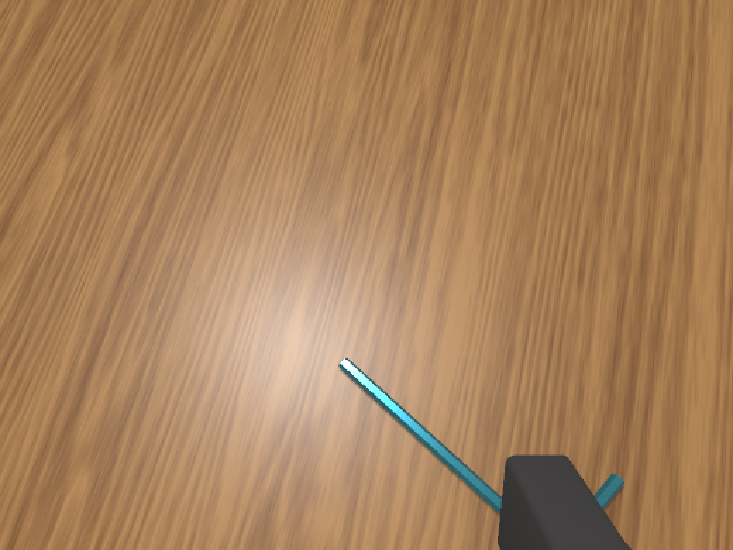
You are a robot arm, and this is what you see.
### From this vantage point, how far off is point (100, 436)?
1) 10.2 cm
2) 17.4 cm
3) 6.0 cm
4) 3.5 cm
2

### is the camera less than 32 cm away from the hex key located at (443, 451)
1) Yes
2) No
1

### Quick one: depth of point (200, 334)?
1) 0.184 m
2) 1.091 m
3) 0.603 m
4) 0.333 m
1

